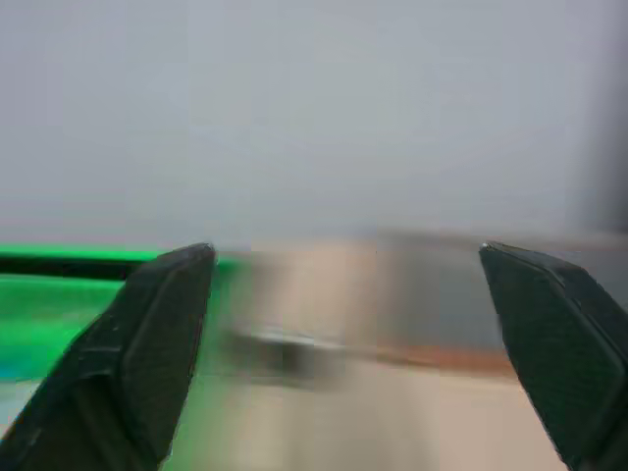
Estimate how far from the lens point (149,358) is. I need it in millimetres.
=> The depth is 64 mm.
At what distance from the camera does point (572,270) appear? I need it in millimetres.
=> Point (572,270) sits about 75 mm away.
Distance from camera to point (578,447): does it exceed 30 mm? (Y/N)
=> Y.
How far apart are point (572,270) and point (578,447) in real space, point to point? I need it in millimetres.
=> Roughly 32 mm in a straight line.
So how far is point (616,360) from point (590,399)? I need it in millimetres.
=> Best guess: 9 mm.
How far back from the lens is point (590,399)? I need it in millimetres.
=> 62 mm or so.
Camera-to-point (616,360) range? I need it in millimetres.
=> Point (616,360) sits about 57 mm away.
